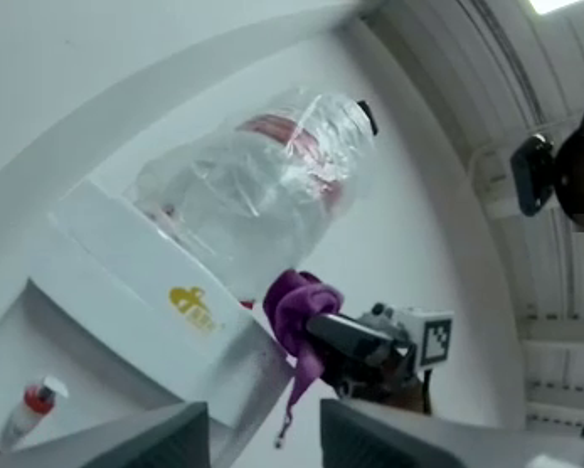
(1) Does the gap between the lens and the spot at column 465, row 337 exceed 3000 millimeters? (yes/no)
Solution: No
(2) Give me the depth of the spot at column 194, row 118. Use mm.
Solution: 709 millimeters
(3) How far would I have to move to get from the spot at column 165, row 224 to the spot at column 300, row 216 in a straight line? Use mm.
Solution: 172 millimeters
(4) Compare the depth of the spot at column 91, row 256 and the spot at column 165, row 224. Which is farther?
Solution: The spot at column 165, row 224
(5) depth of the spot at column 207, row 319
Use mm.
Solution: 208 millimeters
